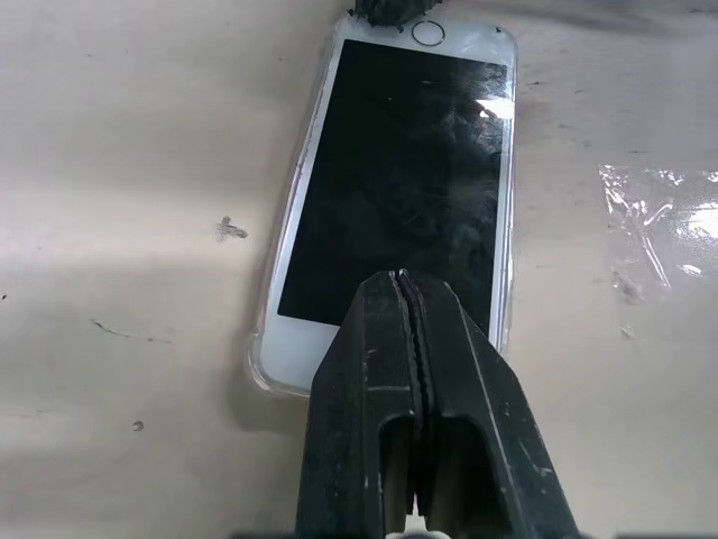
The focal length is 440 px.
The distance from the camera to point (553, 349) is 10.9 cm.
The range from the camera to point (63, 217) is 11.6 cm.
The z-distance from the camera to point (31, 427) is 9.7 cm.
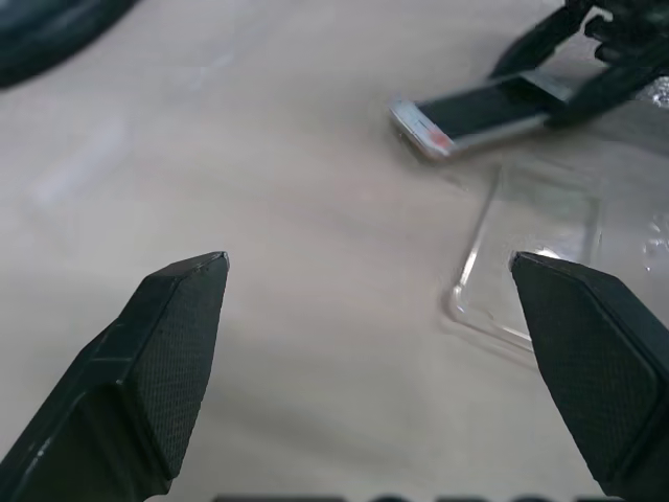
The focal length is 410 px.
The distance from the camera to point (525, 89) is 27.1 cm.
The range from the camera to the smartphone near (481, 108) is 26.0 cm.
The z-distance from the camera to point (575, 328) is 7.4 cm.
